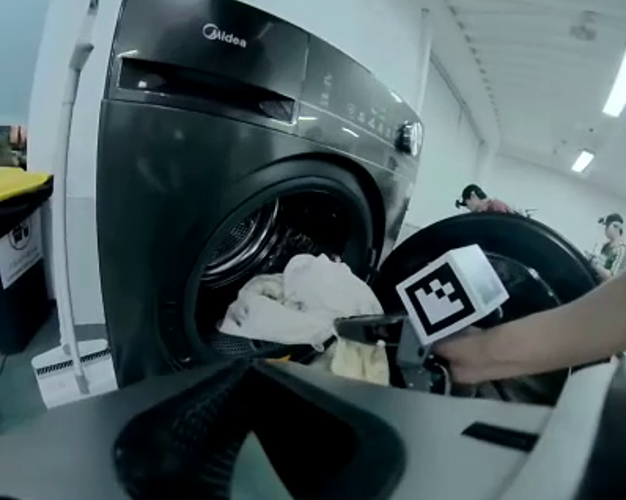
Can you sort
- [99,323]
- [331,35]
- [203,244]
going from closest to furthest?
[203,244]
[99,323]
[331,35]

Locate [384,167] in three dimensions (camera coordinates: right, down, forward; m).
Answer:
(0.129, -0.142, 0.413)

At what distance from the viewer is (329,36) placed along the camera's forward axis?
104.2 cm

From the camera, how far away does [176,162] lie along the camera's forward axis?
194 mm

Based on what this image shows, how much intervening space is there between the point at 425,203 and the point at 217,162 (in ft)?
10.880

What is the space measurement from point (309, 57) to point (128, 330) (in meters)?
0.408

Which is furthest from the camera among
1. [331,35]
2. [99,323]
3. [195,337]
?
[331,35]

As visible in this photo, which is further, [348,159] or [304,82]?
[348,159]

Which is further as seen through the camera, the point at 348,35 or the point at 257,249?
the point at 348,35

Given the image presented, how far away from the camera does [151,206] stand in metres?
0.196

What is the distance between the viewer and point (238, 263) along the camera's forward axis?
820mm

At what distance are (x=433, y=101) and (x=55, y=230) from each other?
323.3 centimetres

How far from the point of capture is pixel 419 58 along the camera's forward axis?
5.568ft

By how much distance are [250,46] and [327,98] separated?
0.116 m

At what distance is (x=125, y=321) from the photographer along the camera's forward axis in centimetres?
22.4

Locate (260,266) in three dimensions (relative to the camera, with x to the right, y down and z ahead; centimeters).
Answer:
(-18.5, 6.0, 83.0)

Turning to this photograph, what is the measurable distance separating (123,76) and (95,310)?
86.8 centimetres

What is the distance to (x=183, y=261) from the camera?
25.0 centimetres

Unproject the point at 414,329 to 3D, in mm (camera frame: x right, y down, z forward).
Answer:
(104, 79, 237)

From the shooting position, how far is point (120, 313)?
0.712ft

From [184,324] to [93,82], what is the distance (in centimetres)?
88.3

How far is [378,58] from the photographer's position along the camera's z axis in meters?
1.353

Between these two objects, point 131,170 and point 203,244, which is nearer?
point 131,170
